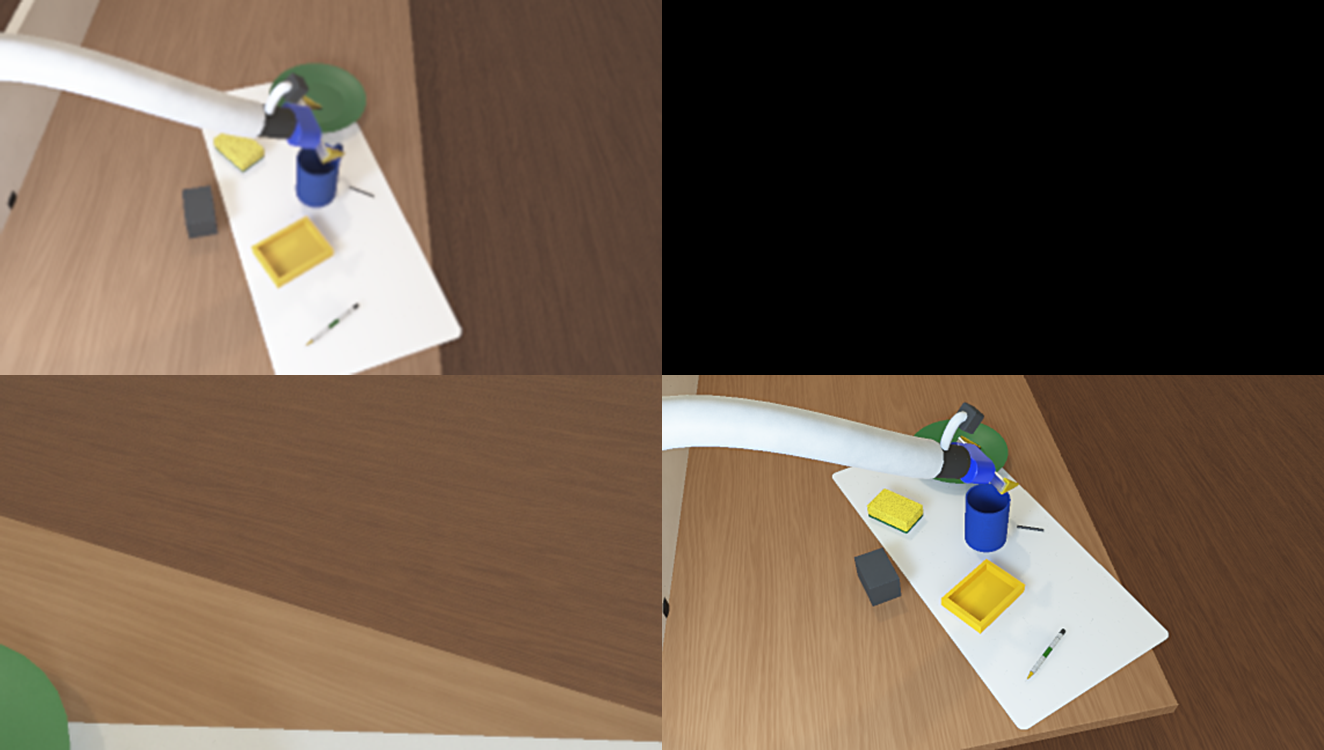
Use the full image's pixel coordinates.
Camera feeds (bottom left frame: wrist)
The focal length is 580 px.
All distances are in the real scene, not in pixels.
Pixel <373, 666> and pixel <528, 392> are 2.0 m apart.
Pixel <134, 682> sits 0.3 m from the camera.
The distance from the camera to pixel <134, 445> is 1.8 m.
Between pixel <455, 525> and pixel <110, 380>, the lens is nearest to pixel <455, 525>.
